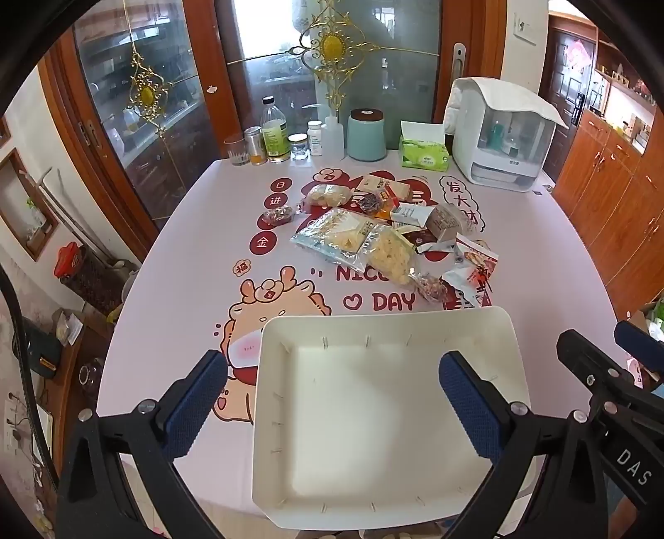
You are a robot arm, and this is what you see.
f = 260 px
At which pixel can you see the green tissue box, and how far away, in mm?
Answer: x=423, y=149, 577 mm
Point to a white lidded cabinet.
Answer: x=502, y=137
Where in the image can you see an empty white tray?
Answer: x=386, y=327
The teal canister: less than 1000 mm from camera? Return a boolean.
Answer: True
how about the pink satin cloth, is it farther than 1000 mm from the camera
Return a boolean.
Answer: I can't answer that: there isn't a pink satin cloth in the photo.
